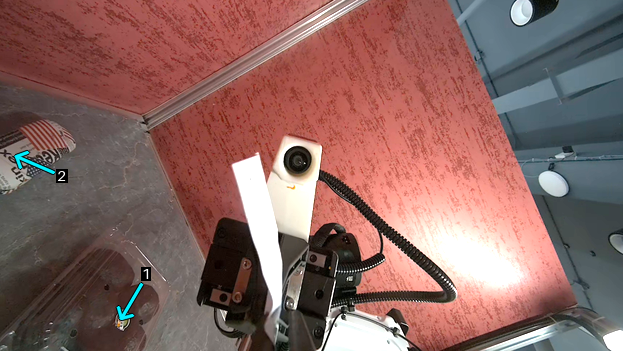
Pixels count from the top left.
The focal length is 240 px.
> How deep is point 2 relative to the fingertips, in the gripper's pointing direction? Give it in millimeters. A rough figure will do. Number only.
254
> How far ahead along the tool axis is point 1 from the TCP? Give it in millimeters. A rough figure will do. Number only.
156
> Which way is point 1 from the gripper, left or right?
left
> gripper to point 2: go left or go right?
left
